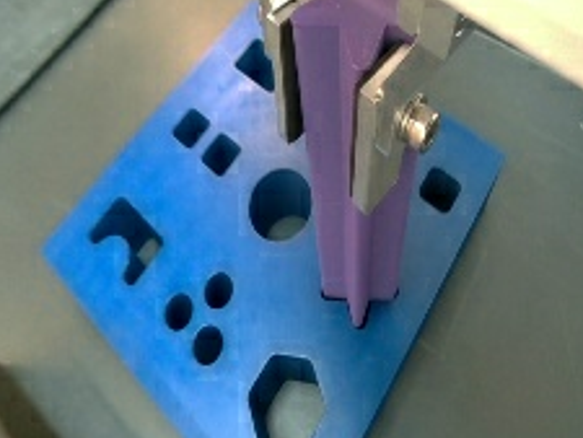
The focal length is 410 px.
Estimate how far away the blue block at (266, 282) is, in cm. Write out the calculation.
True size: about 23.1 cm
Opposite edges: (95, 186), (402, 360)
Size in the image = sqrt((402 - 95)^2 + (360 - 186)^2) = 353 px
Depth = focal length * true size / size in the image = 410 * 23.1 / 353 = 26.8 cm
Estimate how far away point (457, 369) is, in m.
0.27
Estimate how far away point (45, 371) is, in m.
0.30
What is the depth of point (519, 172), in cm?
32.1
